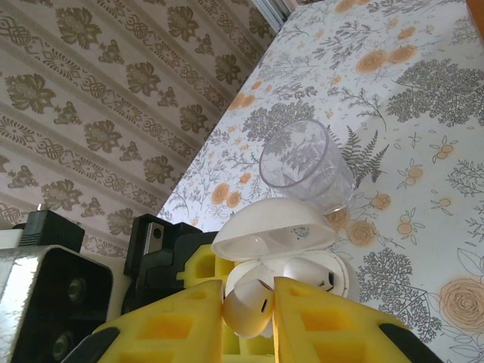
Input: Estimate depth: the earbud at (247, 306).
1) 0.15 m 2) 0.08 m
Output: 2
